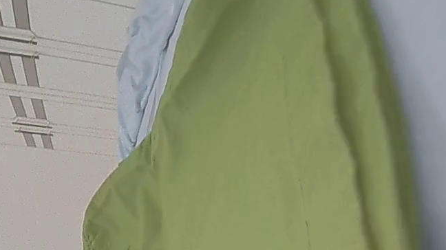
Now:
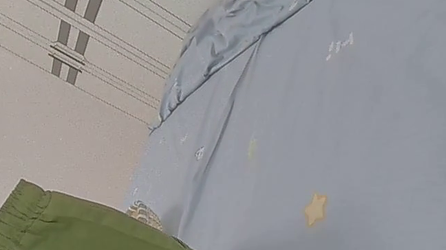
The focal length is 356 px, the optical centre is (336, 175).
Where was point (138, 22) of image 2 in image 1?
[78, 68]
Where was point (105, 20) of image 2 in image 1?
[47, 80]
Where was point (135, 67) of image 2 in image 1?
[98, 111]
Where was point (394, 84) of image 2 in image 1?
hidden
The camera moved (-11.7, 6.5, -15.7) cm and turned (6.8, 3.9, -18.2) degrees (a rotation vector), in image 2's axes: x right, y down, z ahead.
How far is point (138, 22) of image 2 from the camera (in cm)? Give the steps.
In image 1: (78, 68)
Lens distortion: too large to triangulate
Depth ≈ 152.0 cm
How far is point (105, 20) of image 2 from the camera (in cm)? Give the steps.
In image 1: (47, 80)
Lens distortion: too large to triangulate
Depth ≈ 152.3 cm
